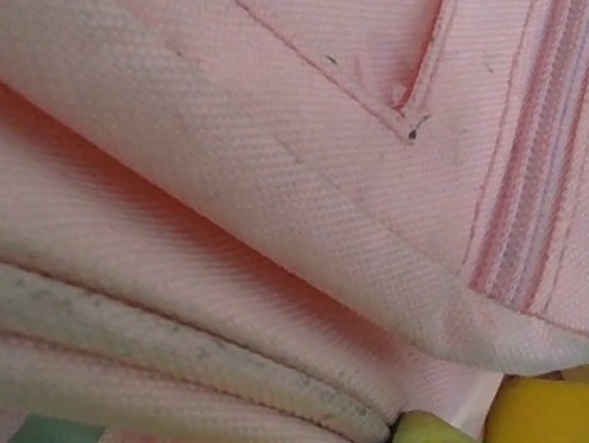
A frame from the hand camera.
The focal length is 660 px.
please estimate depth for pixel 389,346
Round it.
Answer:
It's 9 centimetres away.
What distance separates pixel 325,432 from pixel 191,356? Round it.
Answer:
Estimated: 2 centimetres.
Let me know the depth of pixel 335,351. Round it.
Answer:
The depth is 8 centimetres.
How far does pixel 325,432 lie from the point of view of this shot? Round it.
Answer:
Maybe 8 centimetres.
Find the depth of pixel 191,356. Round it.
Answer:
That's 7 centimetres.
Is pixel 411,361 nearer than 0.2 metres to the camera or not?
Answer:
yes
